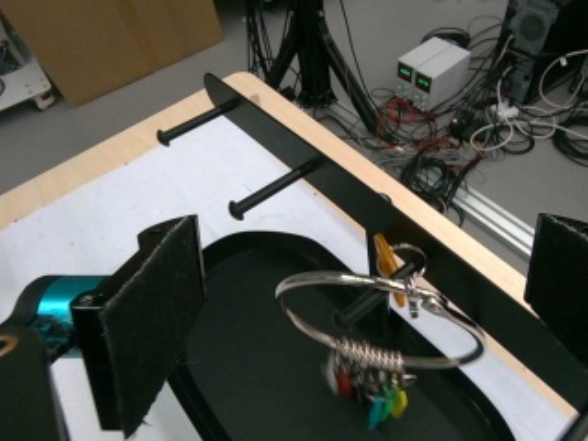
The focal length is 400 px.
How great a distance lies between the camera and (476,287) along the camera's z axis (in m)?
0.126

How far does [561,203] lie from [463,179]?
11.33 inches

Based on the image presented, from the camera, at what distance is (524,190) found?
1.180 m

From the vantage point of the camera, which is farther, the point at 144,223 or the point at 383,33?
the point at 383,33

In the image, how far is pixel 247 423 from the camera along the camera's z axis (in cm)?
29.1

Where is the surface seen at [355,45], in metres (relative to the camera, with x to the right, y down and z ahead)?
(0.294, -0.835, 1.877)

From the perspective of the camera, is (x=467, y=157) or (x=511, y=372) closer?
(x=511, y=372)

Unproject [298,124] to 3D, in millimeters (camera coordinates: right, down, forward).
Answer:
(7, -123, 511)

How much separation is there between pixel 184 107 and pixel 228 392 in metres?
0.407

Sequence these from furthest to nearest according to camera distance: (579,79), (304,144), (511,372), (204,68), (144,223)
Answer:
(204,68), (579,79), (144,223), (511,372), (304,144)

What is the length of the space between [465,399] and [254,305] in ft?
0.586

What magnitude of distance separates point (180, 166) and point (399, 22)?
1.858 m

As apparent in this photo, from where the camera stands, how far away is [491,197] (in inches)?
46.66

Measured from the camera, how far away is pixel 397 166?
1.328 metres

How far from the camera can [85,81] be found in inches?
68.75

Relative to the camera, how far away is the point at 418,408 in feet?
0.904

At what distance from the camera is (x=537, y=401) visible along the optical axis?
0.876 ft

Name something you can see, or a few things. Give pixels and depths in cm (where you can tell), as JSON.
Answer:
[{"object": "key ring", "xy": [375, 305]}, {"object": "peg rail", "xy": [320, 166], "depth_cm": 17.1}]
